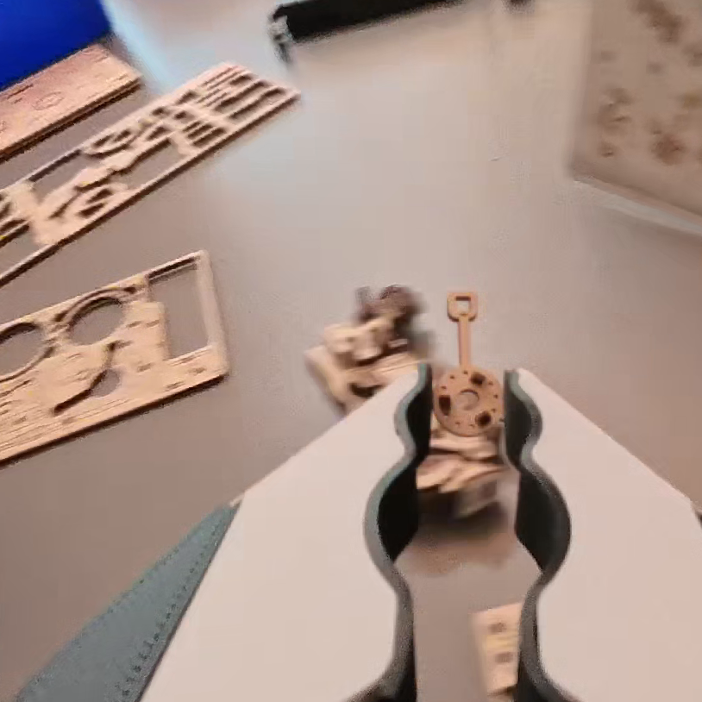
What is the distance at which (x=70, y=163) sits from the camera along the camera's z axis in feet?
1.610

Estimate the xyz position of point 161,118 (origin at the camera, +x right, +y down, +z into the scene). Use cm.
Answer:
(-11.2, -14.1, 49.1)

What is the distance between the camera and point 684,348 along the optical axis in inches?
9.53

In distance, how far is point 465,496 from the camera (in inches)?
8.37

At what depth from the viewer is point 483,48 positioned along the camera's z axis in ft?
1.450

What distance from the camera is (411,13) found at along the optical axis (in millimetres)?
503

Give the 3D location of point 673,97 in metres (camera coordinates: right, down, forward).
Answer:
(0.128, -0.098, 0.269)

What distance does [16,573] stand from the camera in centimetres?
27.1

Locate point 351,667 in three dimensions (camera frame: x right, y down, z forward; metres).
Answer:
(0.000, 0.033, 0.070)

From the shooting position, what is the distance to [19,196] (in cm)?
46.9

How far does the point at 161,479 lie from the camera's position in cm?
27.9

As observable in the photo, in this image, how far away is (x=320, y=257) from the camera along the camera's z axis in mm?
348
